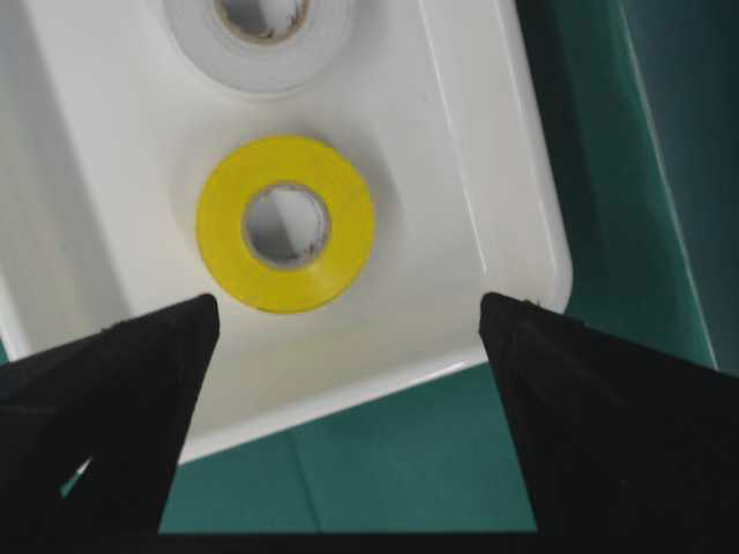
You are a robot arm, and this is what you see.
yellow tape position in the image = (x=286, y=223)
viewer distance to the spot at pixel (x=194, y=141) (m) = 0.313
